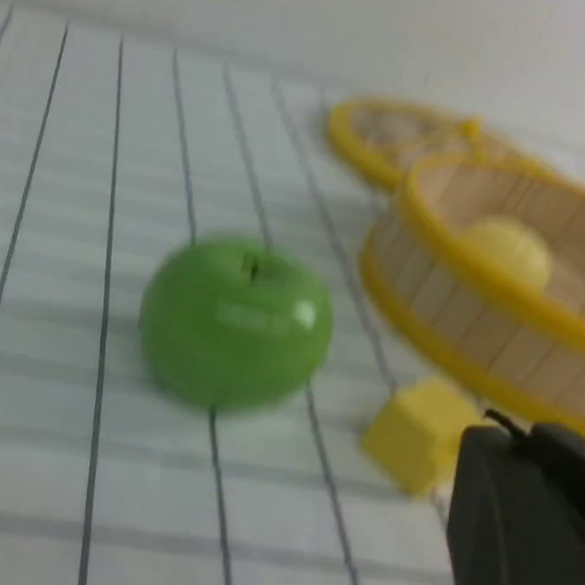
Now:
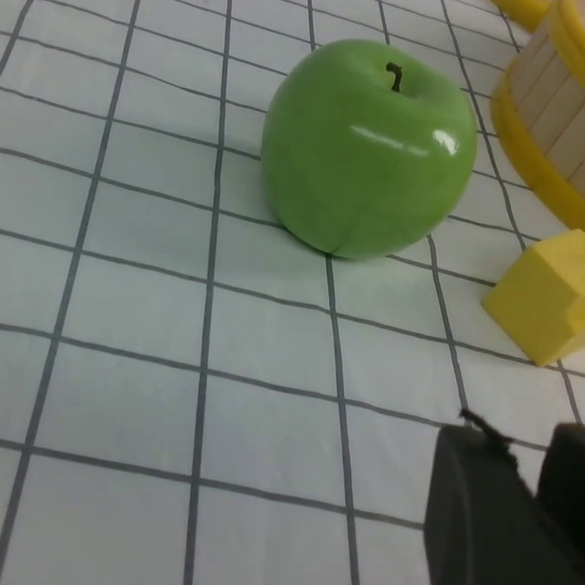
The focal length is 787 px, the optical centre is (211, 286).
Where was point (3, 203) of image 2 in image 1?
out of view
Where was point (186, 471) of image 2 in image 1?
out of view
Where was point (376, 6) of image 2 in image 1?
[251, 189]
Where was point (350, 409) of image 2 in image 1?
[234, 562]
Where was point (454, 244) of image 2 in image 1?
[329, 391]
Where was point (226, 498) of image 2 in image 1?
out of view
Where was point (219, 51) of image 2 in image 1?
[105, 232]
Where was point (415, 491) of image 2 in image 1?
out of view
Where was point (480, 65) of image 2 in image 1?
[347, 230]
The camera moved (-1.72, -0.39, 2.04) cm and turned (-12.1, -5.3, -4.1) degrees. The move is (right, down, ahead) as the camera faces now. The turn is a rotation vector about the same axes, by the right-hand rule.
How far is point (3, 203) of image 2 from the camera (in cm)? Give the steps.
Match in image 1: out of view, so can't triangulate
Depth by eye ≈ 27.5 cm
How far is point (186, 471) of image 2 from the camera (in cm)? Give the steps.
Match in image 1: out of view, so can't triangulate
Depth by eye ≈ 22.5 cm
